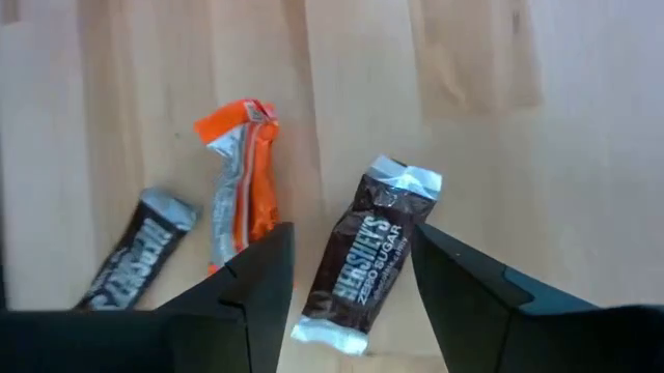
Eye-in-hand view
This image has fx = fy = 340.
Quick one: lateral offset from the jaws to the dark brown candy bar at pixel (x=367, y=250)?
right: 3 millimeters
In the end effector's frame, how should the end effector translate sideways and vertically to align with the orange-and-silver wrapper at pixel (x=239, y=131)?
left: 47 millimeters and up: 28 millimeters
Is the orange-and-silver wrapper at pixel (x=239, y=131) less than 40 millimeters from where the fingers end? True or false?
false
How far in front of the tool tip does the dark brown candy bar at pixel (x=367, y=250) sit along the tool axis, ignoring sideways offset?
approximately 12 millimeters
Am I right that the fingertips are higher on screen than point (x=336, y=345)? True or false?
true
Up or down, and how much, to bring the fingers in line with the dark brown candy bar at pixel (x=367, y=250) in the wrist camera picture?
down: 11 millimeters
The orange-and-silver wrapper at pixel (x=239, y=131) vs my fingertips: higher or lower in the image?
higher
